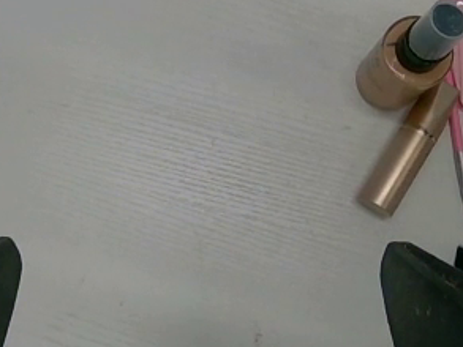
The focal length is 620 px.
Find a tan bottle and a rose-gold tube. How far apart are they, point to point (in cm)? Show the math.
Tan bottle: at (410, 60), depth ≈ 28.5 cm
Rose-gold tube: at (395, 171), depth ≈ 32.4 cm
Offset in the image plane ≈ 5.1 cm
Depth offset = 32.4 − 28.5 = 3.9 cm
Distance = √(offset in the image plane² + depth offset²) = √(5.1² + 3.9²) = 6.4 cm
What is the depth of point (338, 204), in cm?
33.8
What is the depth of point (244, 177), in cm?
33.8
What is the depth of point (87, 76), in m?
0.343
